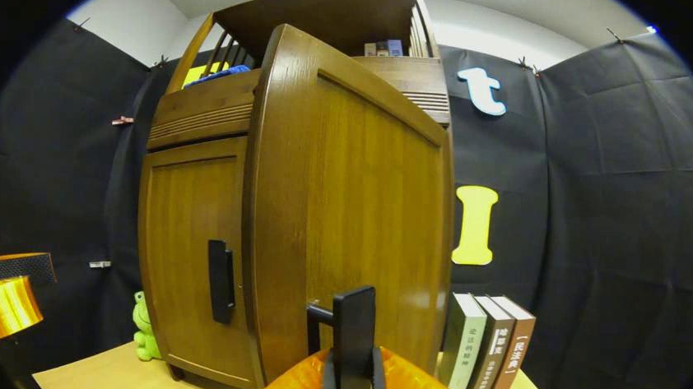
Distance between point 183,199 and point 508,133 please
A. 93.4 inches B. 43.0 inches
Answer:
B. 43.0 inches
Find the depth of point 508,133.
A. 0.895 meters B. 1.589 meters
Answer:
A. 0.895 meters
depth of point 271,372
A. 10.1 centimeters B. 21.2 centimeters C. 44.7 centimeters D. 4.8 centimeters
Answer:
A. 10.1 centimeters
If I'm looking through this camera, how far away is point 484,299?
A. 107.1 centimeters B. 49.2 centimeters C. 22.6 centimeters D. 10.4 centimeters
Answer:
B. 49.2 centimeters
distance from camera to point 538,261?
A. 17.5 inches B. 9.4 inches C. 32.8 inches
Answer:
C. 32.8 inches
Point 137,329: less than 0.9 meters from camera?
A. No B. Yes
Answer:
B. Yes
